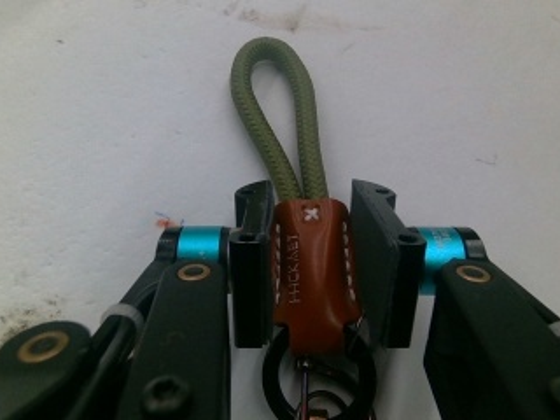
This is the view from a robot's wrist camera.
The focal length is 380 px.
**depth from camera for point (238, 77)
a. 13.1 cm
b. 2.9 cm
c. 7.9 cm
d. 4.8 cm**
a

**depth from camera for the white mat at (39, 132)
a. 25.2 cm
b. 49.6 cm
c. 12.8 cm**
c

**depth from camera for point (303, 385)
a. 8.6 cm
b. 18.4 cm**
a

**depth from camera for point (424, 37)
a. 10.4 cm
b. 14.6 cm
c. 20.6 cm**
b

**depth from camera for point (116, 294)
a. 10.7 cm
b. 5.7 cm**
a

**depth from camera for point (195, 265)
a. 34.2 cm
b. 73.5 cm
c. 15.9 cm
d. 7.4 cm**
d

